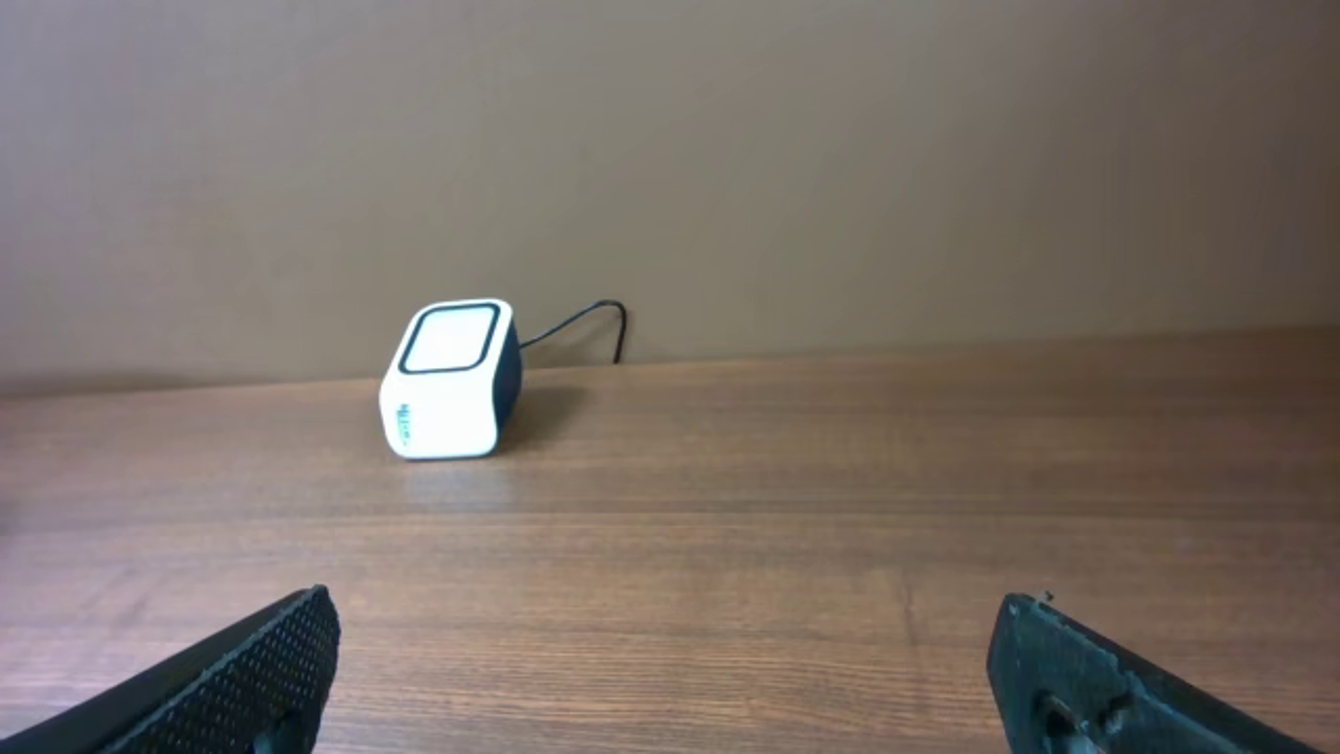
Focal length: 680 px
Prompt: Can you estimate how wide the white box-shaped scanner actually is, in cm?
Response: 10.4

Prompt: How far from the camera would you say the white box-shaped scanner is, in cm?
Response: 50.2

